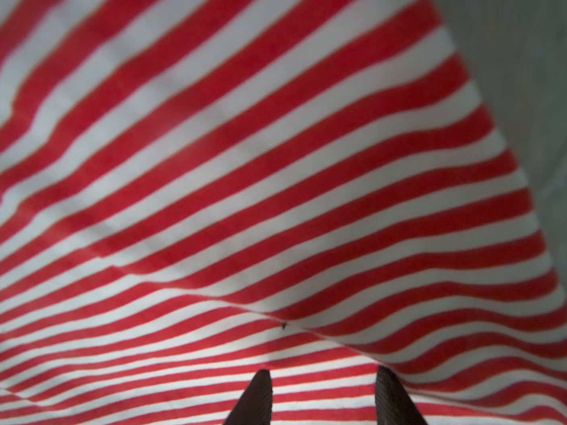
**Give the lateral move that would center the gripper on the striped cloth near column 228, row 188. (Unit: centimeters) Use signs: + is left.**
2.2

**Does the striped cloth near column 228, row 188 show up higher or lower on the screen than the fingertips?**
higher

